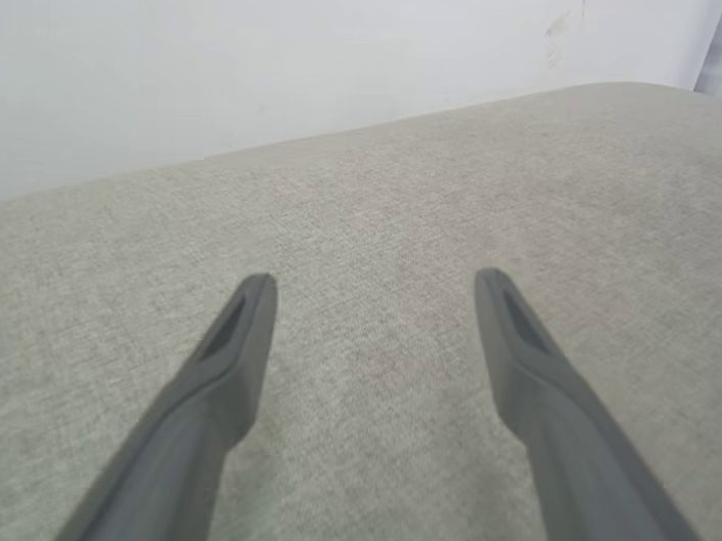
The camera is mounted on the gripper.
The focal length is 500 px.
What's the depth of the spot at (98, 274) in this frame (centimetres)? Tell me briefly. It's about 19.4 cm away.
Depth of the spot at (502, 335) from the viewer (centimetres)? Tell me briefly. The depth is 8.6 cm.
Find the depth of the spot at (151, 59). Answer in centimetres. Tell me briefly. It's about 42.2 cm away.
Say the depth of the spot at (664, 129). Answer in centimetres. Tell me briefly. Maybe 35.5 cm.
